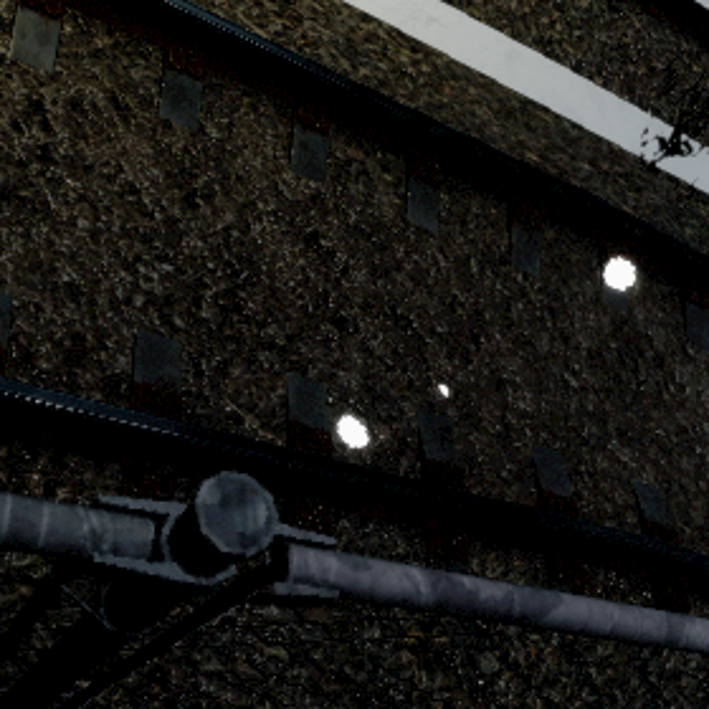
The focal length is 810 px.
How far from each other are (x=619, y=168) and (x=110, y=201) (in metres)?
3.79

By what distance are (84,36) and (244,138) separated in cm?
79

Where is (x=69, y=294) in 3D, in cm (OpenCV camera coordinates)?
(-107, -20, 303)

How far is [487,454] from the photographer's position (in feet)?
12.3

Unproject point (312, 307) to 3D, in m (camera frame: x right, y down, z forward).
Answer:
(-0.20, -0.18, 3.65)

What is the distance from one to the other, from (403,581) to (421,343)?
3220 mm

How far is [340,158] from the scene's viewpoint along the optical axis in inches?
167

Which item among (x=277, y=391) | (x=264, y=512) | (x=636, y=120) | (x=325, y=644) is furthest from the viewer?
(x=636, y=120)

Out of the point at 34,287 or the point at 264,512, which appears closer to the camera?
the point at 264,512

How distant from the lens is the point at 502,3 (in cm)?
615

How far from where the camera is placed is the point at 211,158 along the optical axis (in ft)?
12.4

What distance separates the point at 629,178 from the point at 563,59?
3.45ft

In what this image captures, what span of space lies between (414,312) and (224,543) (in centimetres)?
347

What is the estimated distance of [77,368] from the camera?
2872 mm

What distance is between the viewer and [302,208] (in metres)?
3.94

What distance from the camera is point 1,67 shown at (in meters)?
3.41

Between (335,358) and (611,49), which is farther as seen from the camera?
(611,49)

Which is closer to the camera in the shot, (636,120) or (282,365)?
(282,365)

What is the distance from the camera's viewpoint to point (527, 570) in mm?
3499

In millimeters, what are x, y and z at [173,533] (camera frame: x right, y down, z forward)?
(-140, 139, 599)

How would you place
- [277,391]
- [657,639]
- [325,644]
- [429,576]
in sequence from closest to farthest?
[429,576] < [657,639] < [325,644] < [277,391]

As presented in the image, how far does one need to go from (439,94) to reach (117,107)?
2.12 metres

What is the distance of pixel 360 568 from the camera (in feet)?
2.25
